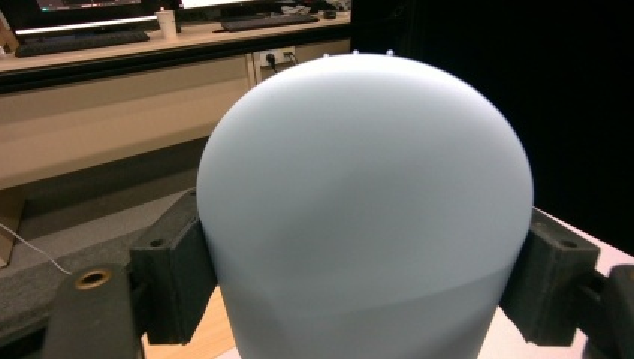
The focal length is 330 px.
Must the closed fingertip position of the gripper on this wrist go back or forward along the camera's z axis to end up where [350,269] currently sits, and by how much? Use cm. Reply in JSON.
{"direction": "back", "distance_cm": 4.4}

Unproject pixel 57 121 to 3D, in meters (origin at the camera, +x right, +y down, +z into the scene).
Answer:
(-0.944, -0.211, 1.171)

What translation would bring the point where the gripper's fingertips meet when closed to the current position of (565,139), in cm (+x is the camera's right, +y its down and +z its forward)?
(64.6, -11.3, 73.4)

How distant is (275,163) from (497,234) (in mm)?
50

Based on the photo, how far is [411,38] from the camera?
1.136 meters

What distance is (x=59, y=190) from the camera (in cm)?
174.4

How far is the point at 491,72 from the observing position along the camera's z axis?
969mm

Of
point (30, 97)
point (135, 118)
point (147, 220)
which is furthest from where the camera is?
point (147, 220)

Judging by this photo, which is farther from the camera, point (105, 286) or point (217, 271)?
point (217, 271)

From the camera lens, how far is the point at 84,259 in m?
1.321

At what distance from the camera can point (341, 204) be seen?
0.216ft

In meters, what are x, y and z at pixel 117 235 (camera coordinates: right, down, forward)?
(-0.888, 0.248, 1.436)

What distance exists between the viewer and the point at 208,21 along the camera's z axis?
1.601 metres

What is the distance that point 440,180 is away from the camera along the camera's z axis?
0.065 m

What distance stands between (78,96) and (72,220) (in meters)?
0.675

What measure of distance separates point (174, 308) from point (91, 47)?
1.518m

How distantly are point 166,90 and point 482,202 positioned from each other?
1.464 metres

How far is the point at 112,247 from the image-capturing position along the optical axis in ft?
4.500

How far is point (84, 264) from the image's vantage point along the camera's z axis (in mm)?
1300

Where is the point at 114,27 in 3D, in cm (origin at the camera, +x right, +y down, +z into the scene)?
(-88.3, -66.3, 140.3)

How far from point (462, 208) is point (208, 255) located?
0.061m

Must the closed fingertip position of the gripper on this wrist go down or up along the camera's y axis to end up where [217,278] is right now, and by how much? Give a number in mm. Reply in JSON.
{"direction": "down", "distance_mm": 19}

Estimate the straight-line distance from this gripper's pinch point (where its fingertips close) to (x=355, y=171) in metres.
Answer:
0.050

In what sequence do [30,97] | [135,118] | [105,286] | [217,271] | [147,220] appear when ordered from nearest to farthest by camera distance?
[105,286] → [217,271] → [30,97] → [135,118] → [147,220]

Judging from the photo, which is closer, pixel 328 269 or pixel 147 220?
pixel 328 269

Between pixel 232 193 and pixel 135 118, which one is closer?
pixel 232 193
